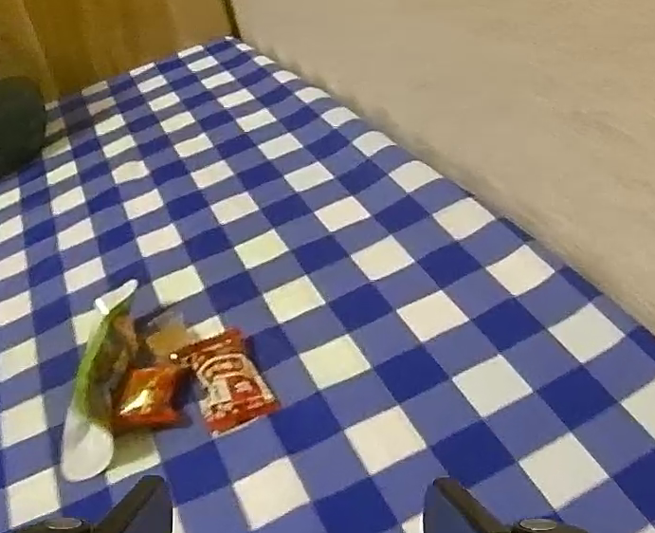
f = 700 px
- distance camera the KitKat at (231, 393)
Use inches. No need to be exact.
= 13
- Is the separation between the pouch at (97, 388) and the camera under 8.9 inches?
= No.
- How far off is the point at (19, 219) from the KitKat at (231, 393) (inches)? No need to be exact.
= 12
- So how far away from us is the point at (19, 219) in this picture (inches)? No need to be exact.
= 21
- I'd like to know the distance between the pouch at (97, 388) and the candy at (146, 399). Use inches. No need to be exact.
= 1
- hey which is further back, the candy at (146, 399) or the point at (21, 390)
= point at (21, 390)
